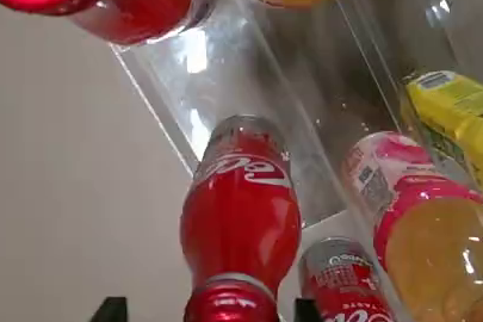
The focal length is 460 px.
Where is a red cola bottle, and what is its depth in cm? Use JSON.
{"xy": [241, 220], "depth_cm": 16.9}
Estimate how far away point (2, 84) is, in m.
0.446
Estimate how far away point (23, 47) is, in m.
0.434
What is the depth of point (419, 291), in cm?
21.3
